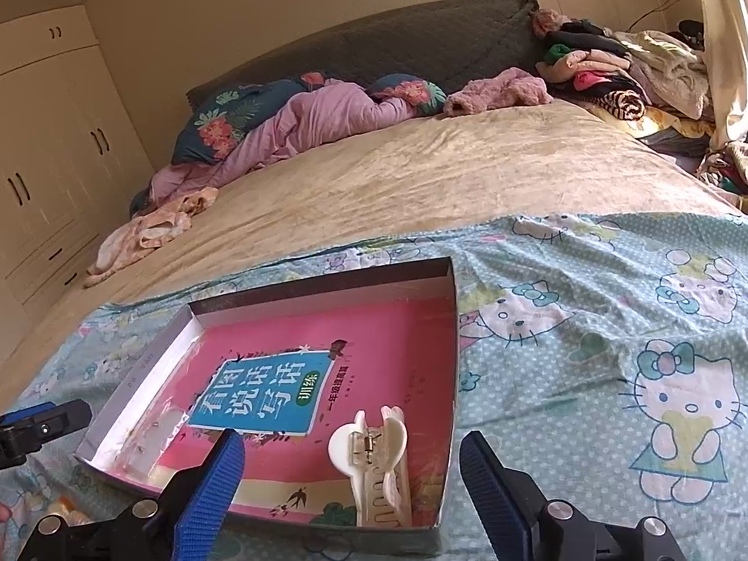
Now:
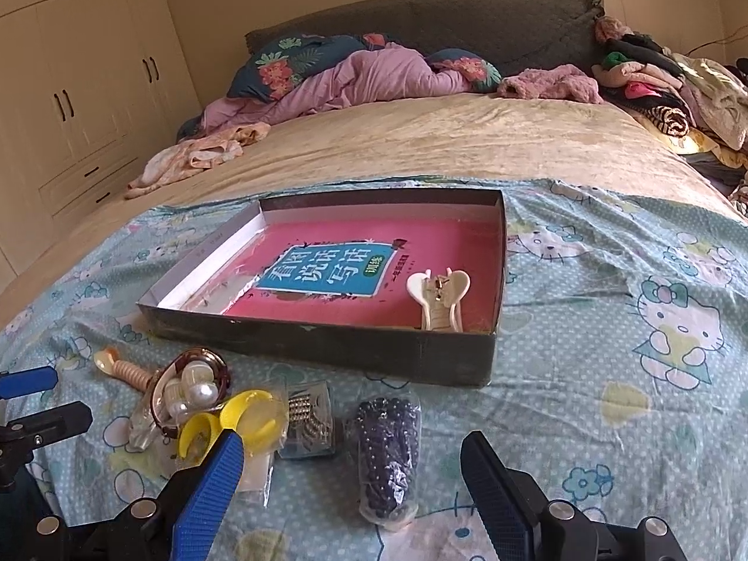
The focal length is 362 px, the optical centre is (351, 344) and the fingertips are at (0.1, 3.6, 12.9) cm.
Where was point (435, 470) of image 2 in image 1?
out of view
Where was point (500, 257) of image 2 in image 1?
[454, 354]
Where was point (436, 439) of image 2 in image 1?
out of view
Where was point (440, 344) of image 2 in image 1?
[376, 536]
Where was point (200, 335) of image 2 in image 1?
[136, 493]
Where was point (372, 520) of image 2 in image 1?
out of view
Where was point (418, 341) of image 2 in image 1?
[345, 531]
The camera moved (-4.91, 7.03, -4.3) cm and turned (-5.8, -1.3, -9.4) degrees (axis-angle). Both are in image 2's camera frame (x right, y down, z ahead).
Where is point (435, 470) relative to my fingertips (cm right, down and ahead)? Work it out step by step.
Match in image 1: out of view, so can't triangulate
Depth ≈ 18.4 cm
Right of the camera ≈ 4.5 cm
Down from the camera ≈ 6.8 cm
Offset = (right, down, depth) - fingertips = (4.5, 6.8, 18.4) - (0.1, 3.6, 12.9) = (4.4, 3.2, 5.5) cm
If I closed now, would that point be between the fingertips? no
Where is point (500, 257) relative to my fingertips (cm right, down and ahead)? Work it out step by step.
Match in image 1: (454, 354)
Lens distortion: too large to triangulate
Depth ≈ 26.5 cm
Right of the camera ≈ 11.8 cm
Down from the camera ≈ -7.0 cm
Offset = (right, down, depth) - fingertips = (11.8, -7.0, 26.5) - (0.1, 3.6, 12.9) = (11.7, -10.6, 13.6) cm
If I closed now, would that point be between the fingertips? no
